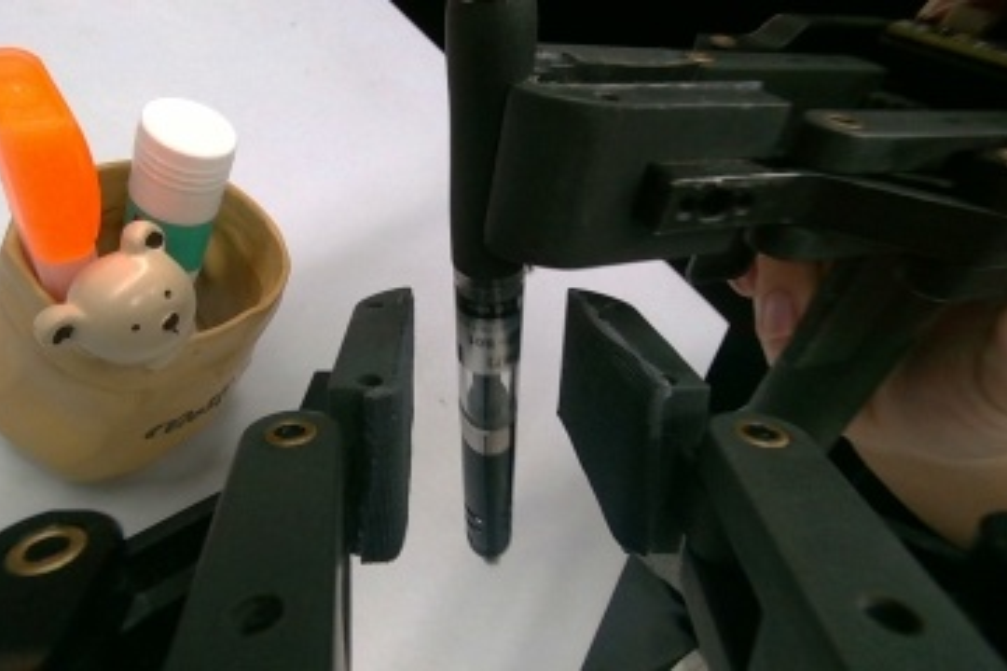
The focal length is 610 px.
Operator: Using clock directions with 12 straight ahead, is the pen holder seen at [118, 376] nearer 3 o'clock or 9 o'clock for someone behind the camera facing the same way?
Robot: 9 o'clock
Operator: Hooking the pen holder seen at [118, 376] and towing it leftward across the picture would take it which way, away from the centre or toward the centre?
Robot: away from the centre
